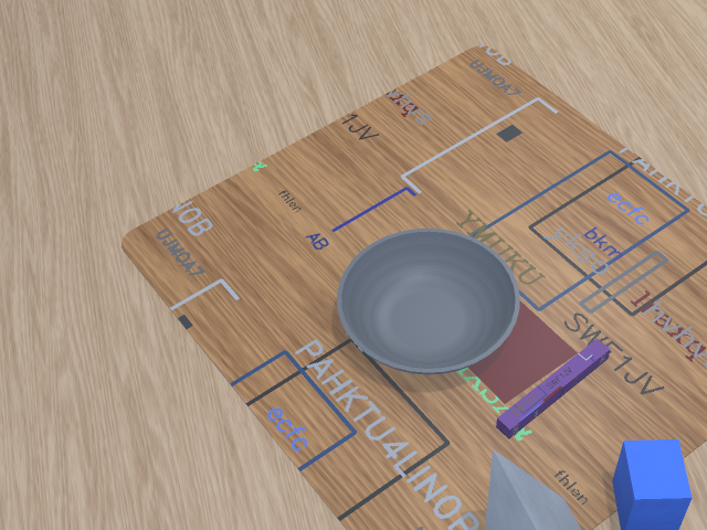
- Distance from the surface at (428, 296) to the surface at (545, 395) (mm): 110
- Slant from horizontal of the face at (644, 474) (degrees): 0
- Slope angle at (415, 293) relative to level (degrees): 0
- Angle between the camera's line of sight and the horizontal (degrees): 50
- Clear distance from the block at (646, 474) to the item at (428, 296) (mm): 100
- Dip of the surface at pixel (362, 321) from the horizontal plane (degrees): 41
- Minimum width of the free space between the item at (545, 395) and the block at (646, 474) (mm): 60
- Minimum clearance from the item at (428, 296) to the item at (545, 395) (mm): 33
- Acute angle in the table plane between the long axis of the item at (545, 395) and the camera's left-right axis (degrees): 40
